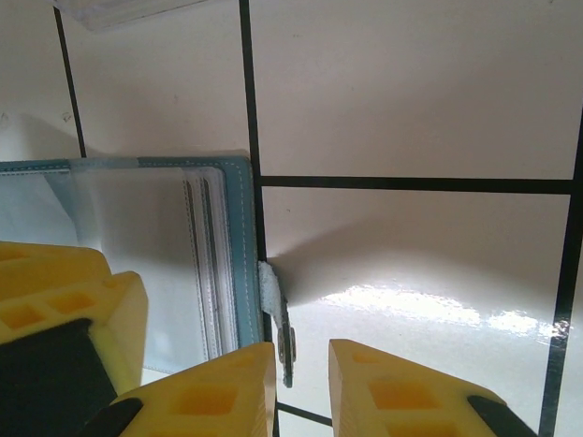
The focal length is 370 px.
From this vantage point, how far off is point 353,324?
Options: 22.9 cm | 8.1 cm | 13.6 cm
13.6 cm
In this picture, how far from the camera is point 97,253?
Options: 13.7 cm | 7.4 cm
13.7 cm
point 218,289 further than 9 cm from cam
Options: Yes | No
Yes
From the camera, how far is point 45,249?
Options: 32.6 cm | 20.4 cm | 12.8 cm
12.8 cm
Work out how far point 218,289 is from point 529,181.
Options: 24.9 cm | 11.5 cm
11.5 cm
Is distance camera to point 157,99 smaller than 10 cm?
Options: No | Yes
No
